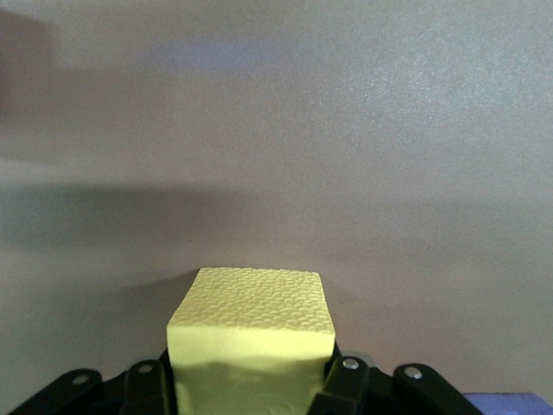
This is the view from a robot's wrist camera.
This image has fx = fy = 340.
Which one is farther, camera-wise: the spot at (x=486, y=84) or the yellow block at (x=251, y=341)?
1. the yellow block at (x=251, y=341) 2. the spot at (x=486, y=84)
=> 2
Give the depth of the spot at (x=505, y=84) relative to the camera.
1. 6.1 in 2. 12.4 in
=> 1
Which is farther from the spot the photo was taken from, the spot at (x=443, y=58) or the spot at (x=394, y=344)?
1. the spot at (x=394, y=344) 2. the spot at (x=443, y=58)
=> 1
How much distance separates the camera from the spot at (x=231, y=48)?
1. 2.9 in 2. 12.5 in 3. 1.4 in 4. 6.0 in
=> 4
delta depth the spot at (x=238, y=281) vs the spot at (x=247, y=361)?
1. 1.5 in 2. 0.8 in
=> 1
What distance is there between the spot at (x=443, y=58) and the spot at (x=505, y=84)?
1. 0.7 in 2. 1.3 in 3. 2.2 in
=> 2
